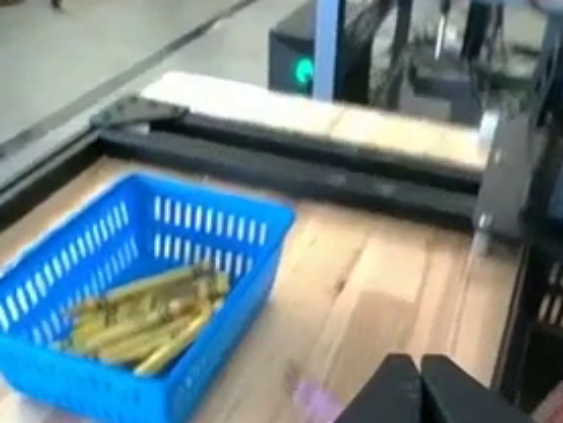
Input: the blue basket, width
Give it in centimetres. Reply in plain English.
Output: The true width of the blue basket is 11.5 cm.
